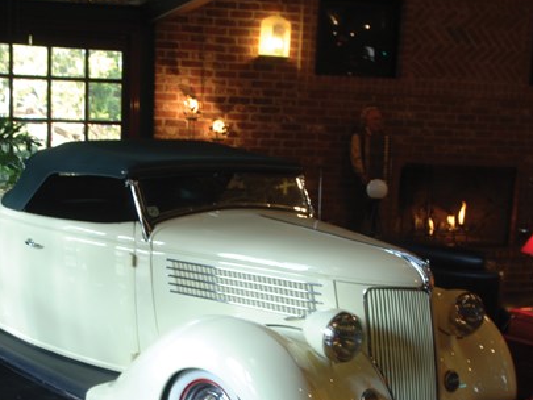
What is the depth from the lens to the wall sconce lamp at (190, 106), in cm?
846.9
